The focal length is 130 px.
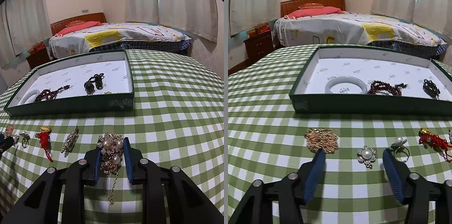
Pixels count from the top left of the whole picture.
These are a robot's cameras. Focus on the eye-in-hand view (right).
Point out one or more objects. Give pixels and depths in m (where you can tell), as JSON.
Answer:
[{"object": "white bangle", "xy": [346, 85]}, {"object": "green tray", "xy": [381, 108], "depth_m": 0.168}, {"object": "pearl ring", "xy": [401, 145]}, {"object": "dark bracelet", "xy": [431, 86]}, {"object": "dark nightstand", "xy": [259, 46], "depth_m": 1.503}, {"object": "small pearl flower brooch", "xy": [366, 154], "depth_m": 0.129}]

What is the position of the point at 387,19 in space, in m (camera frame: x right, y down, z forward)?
(0.579, -1.248, 1.276)

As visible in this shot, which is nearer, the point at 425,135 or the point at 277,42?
the point at 425,135

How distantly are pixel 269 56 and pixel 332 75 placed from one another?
1.195ft

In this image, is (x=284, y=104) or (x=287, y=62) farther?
(x=287, y=62)

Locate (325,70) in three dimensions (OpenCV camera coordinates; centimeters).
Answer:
(-3.2, -9.1, 27.1)

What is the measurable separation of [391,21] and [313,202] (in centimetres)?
150.4

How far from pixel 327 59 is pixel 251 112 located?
0.730ft

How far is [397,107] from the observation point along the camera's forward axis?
163mm

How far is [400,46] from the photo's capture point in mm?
627

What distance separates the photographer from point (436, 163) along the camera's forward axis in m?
0.12

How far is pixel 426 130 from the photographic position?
0.14 m

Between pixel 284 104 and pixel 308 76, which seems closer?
pixel 284 104

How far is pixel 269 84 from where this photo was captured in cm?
24.5

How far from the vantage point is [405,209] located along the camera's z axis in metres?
0.09

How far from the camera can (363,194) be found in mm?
103

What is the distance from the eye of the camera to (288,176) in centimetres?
7.4

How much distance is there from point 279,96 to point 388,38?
59.7 centimetres
